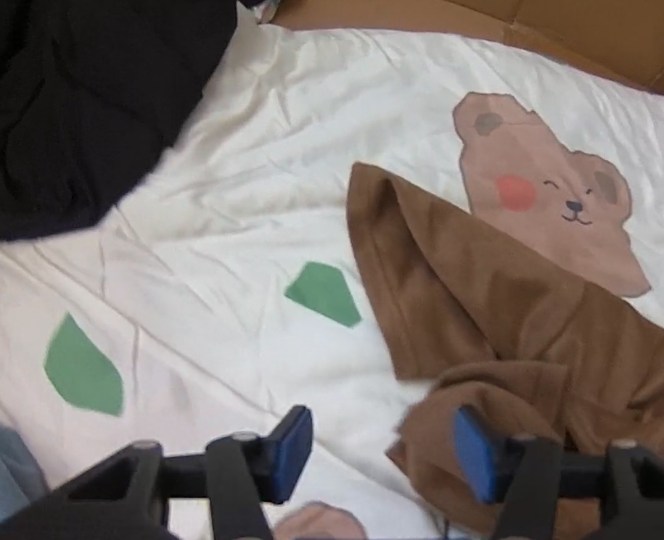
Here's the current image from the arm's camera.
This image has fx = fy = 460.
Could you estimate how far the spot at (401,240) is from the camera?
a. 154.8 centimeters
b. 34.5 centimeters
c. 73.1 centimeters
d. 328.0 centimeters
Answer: b. 34.5 centimeters
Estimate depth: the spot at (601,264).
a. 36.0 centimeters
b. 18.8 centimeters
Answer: a. 36.0 centimeters
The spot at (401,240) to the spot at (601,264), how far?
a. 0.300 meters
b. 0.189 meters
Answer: b. 0.189 meters
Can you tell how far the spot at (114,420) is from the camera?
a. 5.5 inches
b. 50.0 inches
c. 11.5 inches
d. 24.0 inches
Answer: c. 11.5 inches
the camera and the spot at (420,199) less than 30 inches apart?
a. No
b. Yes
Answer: b. Yes
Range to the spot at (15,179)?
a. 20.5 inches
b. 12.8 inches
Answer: b. 12.8 inches
